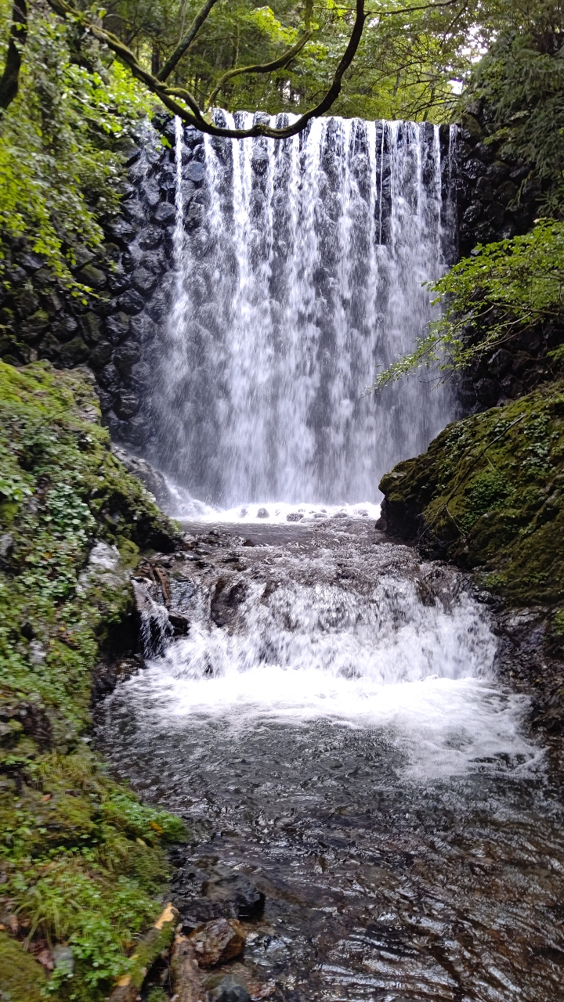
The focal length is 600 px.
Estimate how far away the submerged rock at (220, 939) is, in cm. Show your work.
Edge pixels: (195, 951), (245, 932)
Actual size ≈ 23.1 cm
Size in the image = sqrt((245 - 195)^2 + (951 - 932)^2) = 53 px
Distance = focal length * actual size / size in the image = 600 * 23.1 / 53 = 261.5 cm
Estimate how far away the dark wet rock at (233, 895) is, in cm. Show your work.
Edge pixels: (205, 881), (259, 915)
Actual size ≈ 31.5 cm
Size in the image = sqrt((259 - 205)^2 + (915 - 881)^2) = 64 px
Distance = focal length * actual size / size in the image = 600 * 31.5 / 64 = 295.3 cm
